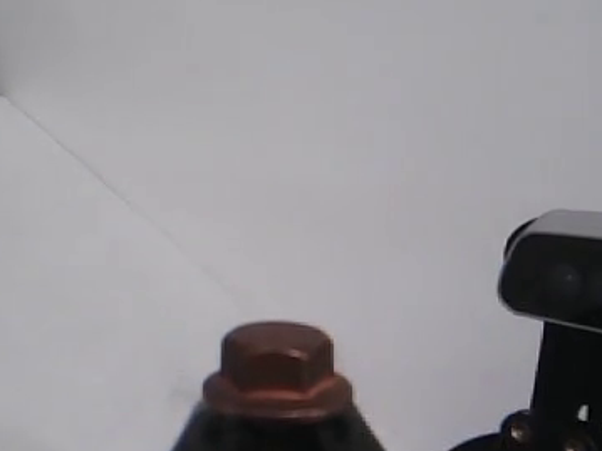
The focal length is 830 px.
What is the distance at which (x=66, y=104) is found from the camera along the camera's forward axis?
73.4 cm

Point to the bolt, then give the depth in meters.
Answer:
[279, 371], 0.110 meters

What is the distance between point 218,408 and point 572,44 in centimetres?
58.5

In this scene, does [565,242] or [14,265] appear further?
[14,265]

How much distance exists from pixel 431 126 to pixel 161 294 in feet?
0.847

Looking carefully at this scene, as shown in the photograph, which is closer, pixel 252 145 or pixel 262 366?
pixel 262 366

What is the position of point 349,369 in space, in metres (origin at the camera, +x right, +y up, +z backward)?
(0.043, -0.129, -0.741)

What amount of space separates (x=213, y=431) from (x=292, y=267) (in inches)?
24.64

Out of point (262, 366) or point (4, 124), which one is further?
point (4, 124)

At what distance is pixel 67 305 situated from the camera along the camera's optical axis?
585 mm

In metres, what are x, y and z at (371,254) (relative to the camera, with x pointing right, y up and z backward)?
(0.060, -0.024, -0.710)

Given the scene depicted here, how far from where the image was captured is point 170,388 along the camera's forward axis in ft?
1.949

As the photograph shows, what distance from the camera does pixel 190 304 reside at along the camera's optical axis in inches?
27.37

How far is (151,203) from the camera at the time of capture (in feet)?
2.434

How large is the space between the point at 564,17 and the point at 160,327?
1.259ft

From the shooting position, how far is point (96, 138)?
2.416 feet

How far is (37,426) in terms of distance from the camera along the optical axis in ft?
1.609

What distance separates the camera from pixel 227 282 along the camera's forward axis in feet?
2.451
